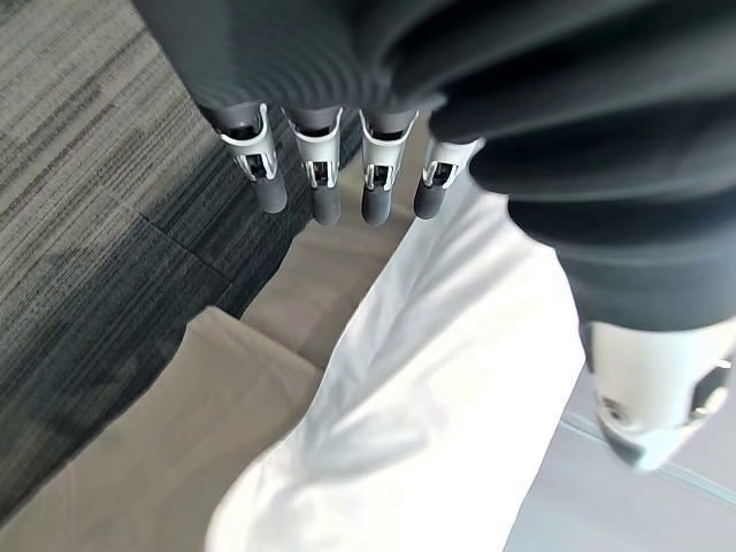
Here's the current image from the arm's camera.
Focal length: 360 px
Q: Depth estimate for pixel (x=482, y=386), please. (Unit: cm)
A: 37.8cm
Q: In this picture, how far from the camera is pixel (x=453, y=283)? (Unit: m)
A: 0.400m
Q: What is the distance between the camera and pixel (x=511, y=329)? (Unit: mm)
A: 393mm
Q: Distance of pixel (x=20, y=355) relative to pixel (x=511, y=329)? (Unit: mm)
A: 720mm
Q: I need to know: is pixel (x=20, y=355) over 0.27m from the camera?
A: Yes
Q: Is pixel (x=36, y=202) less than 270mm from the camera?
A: No
